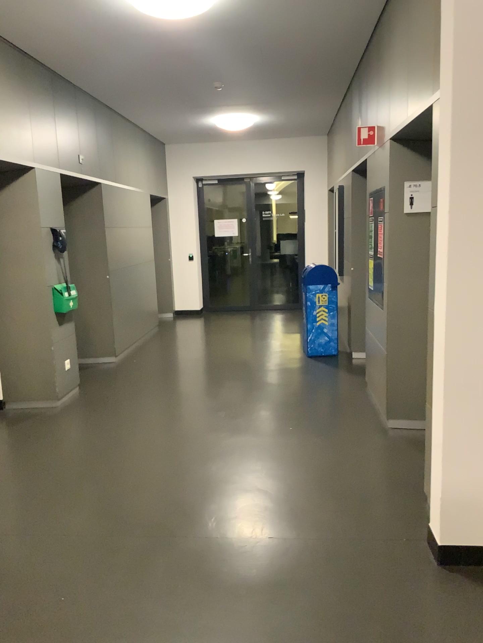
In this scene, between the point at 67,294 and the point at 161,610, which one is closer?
the point at 161,610

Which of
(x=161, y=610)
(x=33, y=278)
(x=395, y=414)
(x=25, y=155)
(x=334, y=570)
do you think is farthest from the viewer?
(x=33, y=278)

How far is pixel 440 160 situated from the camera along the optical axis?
2.14m

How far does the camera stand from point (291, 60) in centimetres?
472

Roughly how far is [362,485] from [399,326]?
1270mm

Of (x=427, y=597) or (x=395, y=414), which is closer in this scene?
(x=427, y=597)

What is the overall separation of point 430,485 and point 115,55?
13.0ft

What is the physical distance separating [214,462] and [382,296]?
1.67 metres

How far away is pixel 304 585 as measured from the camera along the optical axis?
2277mm

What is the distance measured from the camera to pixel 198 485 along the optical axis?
3.21 m

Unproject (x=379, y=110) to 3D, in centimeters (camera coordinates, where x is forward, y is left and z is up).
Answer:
(385, -100, 147)

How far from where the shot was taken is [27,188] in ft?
14.8

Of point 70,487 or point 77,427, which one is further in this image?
point 77,427

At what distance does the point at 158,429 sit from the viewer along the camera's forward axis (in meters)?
4.11

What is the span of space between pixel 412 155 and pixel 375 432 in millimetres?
1957

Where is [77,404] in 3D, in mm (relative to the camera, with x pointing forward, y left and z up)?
(4719, 1430, -793)

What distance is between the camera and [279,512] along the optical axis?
287cm

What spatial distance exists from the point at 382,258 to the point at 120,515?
96.0 inches

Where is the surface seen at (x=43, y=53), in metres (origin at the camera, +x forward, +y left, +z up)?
(4.26, 1.57, 2.08)

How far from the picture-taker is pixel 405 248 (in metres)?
3.80

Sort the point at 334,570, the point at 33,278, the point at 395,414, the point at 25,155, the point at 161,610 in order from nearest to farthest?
1. the point at 161,610
2. the point at 334,570
3. the point at 395,414
4. the point at 25,155
5. the point at 33,278

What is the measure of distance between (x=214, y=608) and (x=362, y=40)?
4.06 metres

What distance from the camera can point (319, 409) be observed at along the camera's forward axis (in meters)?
4.43
